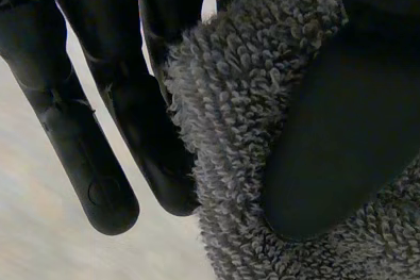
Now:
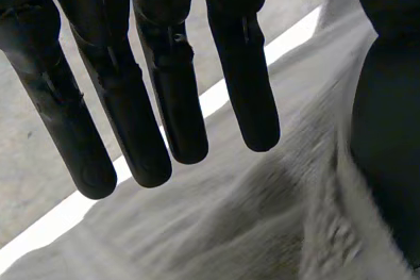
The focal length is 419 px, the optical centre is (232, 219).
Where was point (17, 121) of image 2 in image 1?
out of view
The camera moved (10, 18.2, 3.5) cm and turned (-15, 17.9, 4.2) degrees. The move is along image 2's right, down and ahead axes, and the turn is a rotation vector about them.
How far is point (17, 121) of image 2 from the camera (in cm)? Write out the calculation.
Match in image 1: out of view, so can't triangulate
Depth ≈ 57.2 cm
